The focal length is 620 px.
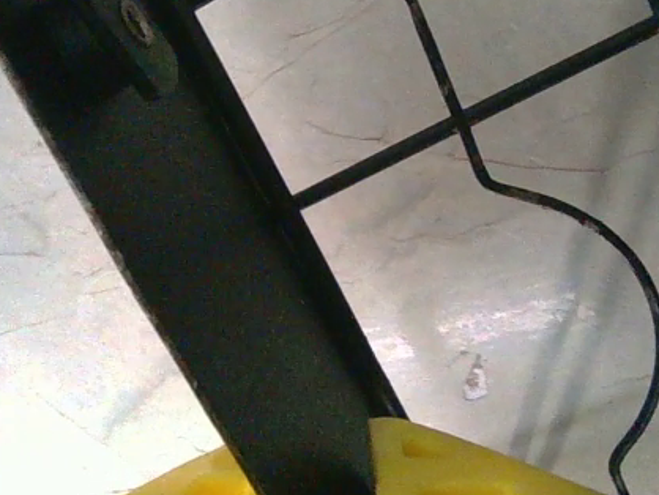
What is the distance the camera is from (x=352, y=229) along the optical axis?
0.133 metres

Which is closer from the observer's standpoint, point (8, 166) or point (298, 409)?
point (298, 409)

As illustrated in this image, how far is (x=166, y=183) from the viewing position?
0.069 meters

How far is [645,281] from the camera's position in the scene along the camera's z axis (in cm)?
13.0

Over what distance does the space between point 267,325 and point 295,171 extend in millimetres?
57

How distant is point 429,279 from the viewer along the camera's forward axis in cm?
13.5

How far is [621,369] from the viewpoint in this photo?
0.137 meters

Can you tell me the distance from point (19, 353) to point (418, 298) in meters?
0.098

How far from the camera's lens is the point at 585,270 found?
0.427 feet

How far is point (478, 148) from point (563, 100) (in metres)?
0.019

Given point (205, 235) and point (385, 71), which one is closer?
point (205, 235)

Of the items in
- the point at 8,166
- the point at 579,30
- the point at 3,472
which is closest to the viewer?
the point at 579,30

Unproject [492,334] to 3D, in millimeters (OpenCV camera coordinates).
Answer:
(36, 19, 138)

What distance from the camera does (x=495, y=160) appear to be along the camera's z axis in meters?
0.124

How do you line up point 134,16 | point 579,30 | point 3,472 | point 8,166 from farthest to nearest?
point 3,472
point 8,166
point 579,30
point 134,16

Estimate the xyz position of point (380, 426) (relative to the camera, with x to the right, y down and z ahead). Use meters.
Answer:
(0.007, 0.025, 0.087)

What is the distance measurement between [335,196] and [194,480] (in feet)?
0.234

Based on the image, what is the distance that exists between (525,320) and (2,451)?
0.137 meters

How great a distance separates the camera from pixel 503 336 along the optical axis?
138mm

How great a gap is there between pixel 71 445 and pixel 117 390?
0.074ft

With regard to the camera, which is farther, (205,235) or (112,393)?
(112,393)

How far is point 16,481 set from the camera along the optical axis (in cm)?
16.8

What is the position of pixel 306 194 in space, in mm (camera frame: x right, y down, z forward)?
(-5, -11, 132)
